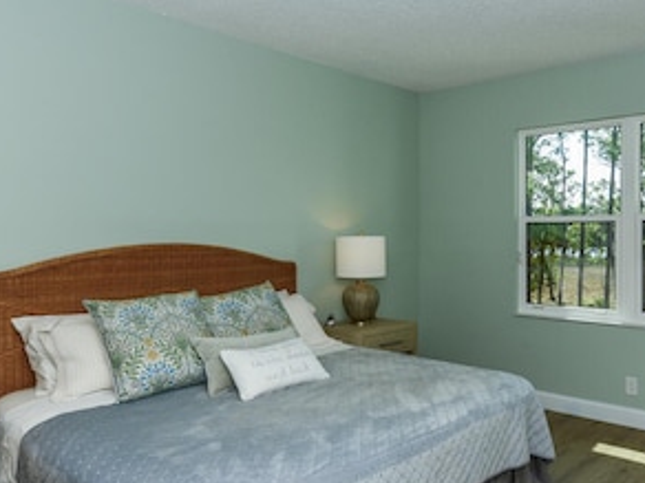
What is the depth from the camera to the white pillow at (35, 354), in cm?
281.1
